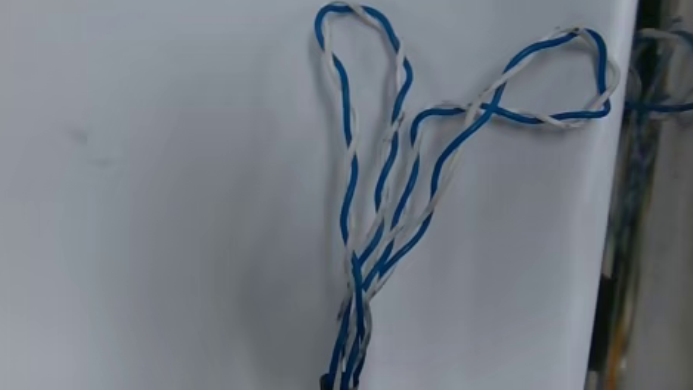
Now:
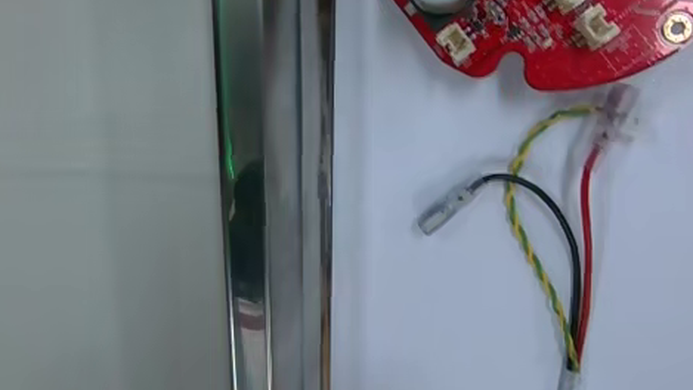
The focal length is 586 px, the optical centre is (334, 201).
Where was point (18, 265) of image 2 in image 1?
out of view
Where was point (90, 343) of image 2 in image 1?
out of view
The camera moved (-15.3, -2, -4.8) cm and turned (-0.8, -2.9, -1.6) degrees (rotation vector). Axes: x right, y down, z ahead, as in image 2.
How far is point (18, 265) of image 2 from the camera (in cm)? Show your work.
In image 1: out of view, so can't triangulate
Depth ≈ 18.2 cm
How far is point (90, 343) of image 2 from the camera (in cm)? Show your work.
In image 1: out of view, so can't triangulate
Depth ≈ 18.8 cm
